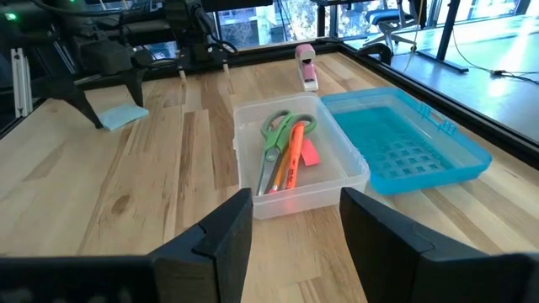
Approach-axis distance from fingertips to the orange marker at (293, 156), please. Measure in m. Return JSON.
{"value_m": 0.220}
